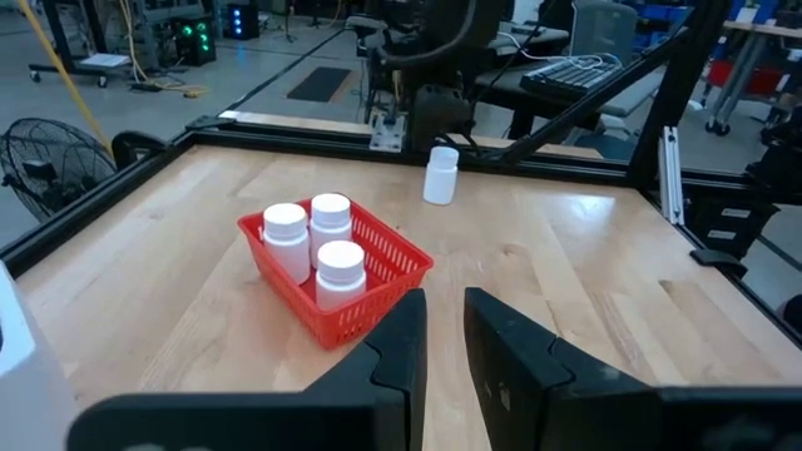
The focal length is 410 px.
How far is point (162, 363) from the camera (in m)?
0.303
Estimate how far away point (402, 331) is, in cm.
7.9
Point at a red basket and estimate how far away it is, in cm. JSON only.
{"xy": [399, 263], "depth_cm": 37.9}
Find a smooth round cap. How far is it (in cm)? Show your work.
Pixel: (330, 204)
Edges: (312, 209), (348, 209)
Apparent span = 348 − 312 = 36 px
Physical span ≈ 3.3 cm
Depth = focal length × physical span ÷ apparent span = 410 × 3.3 ÷ 36 = 37.6 cm
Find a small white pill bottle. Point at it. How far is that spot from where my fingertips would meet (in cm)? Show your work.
Where the fingertips would meet: pixel (441, 300), depth ≈ 11.0 cm
Small white pill bottle: pixel (285, 236), depth ≈ 35.4 cm
Ahead = object depth − fingertip depth = 35.4 − 11.0 = 24.4 cm
Right of the fingertips ≈ -11.4 cm
Down from the fingertips ≈ -1.4 cm
Distance = √(ahead² + right² + down²) = √(24.4² + (-11.4)² + (-1.4)²) = 27.0 cm
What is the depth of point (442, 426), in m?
0.281
